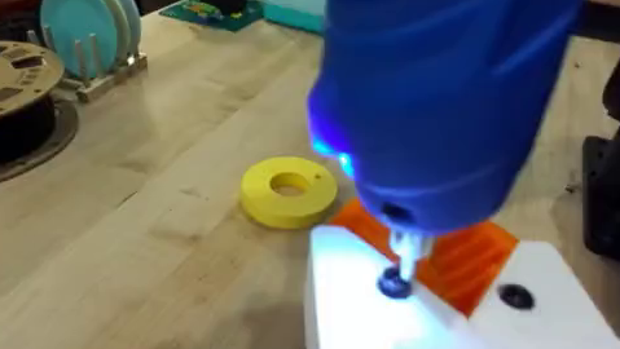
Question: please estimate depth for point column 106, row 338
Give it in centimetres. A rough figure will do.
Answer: About 31 centimetres.

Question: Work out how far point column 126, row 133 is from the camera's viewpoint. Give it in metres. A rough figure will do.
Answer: About 0.51 metres.

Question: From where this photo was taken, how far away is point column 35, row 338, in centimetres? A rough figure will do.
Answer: About 31 centimetres.

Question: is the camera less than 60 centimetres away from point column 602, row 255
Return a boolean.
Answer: True

